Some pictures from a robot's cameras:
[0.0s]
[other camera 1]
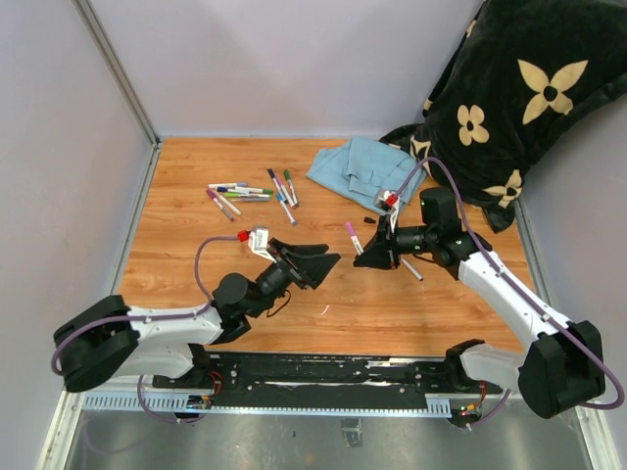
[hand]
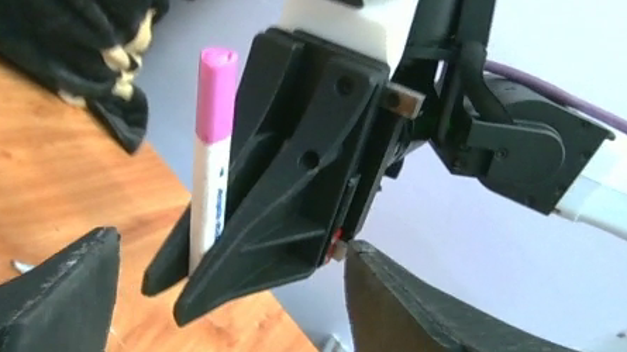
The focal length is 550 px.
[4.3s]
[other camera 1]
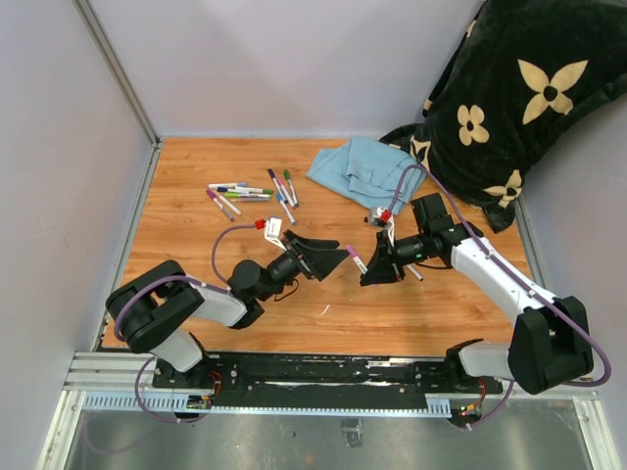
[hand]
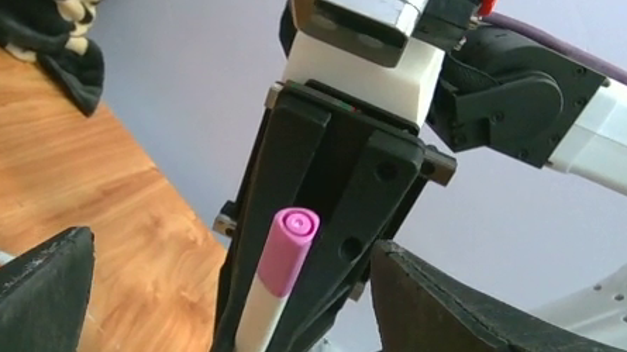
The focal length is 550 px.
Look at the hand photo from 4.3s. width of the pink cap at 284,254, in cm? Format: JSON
{"answer_cm": 1.1}
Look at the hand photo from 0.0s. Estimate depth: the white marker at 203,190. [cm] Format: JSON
{"answer_cm": 19.7}
